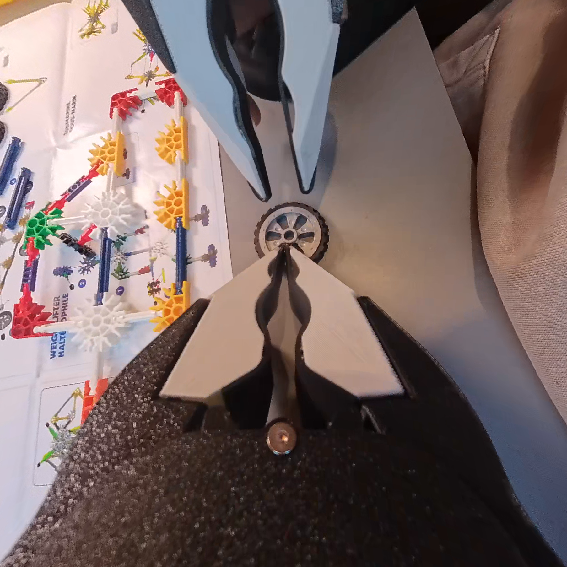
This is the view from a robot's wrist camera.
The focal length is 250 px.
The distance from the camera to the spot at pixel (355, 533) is 4.1 centimeters.
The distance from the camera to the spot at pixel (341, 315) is 8.9 centimeters.
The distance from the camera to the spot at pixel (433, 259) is 13.9 centimeters.
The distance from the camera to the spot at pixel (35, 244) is 18.0 centimeters.
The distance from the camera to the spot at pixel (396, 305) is 13.9 centimeters.
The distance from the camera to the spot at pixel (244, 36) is 17.8 centimeters.
